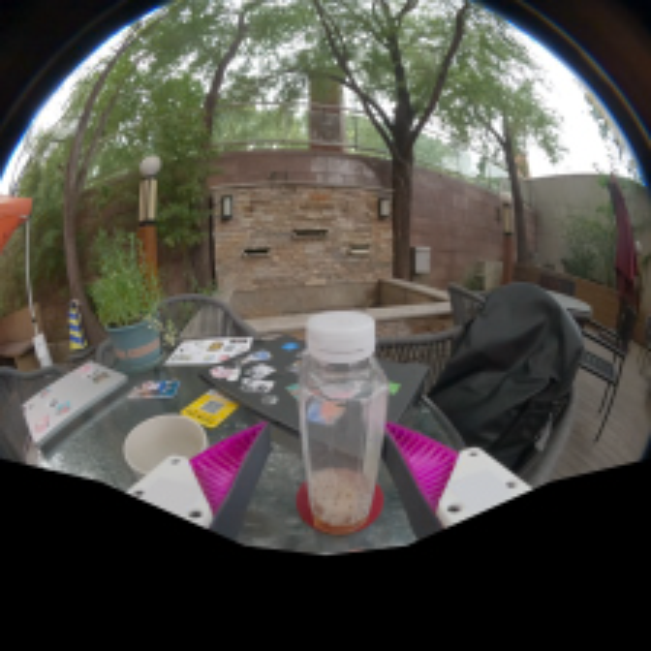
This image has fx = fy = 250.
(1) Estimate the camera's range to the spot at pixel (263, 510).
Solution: approximately 0.17 m
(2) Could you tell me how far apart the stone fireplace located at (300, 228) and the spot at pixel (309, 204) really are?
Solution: approximately 0.36 m
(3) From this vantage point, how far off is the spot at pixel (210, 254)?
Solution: approximately 3.04 m
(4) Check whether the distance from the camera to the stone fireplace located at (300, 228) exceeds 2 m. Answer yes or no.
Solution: yes
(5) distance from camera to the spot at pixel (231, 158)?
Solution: approximately 2.79 m
